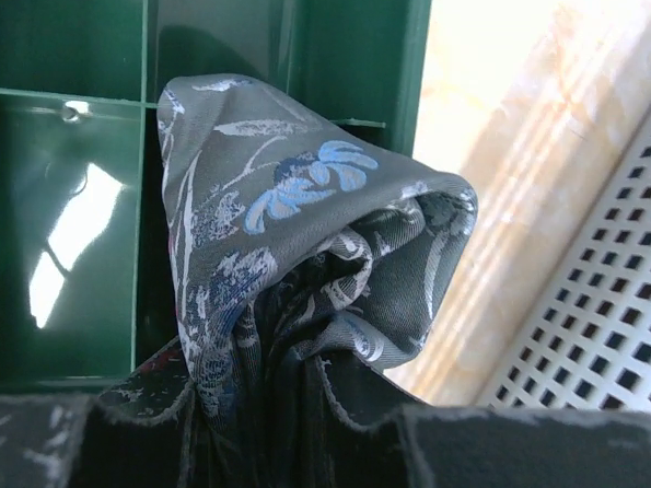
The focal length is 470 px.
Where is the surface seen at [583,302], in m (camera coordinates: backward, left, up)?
(-0.214, -0.110, -0.025)

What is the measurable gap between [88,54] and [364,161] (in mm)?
123

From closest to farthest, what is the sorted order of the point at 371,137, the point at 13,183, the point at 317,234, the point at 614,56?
the point at 317,234 → the point at 371,137 → the point at 13,183 → the point at 614,56

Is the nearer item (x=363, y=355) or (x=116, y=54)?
(x=363, y=355)

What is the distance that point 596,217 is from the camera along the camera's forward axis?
23.5cm

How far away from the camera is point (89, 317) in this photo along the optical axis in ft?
0.580

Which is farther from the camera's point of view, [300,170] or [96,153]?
[96,153]

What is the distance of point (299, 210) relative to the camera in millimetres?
85

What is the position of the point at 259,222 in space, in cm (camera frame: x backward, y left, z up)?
(-8.5, 1.2, 0.4)

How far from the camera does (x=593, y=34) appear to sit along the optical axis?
0.738 ft

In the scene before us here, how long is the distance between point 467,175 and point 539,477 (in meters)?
0.200

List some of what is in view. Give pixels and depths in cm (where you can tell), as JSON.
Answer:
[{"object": "perforated basket wall", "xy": [644, 259], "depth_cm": 19.3}, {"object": "rolled grey tie", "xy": [305, 237]}]

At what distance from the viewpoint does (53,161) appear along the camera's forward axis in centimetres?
16.0

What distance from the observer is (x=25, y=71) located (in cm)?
15.3

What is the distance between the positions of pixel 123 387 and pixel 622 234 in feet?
0.697

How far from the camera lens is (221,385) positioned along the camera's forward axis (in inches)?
3.07

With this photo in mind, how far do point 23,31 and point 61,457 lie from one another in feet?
0.566

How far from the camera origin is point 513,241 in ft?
0.771
